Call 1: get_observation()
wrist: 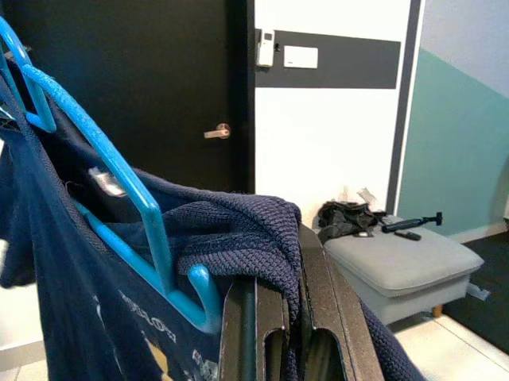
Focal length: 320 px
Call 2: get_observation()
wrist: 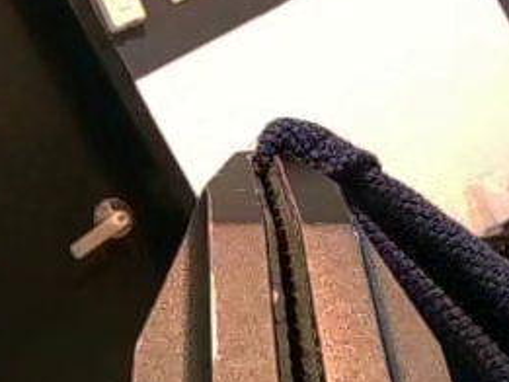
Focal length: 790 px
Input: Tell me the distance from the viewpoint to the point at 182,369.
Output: 73 mm
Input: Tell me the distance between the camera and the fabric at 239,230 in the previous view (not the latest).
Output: 87 mm
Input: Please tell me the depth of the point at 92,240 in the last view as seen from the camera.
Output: 1252 mm
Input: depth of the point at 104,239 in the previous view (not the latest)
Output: 129 mm
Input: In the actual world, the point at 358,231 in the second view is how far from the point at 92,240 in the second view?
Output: 1197 mm
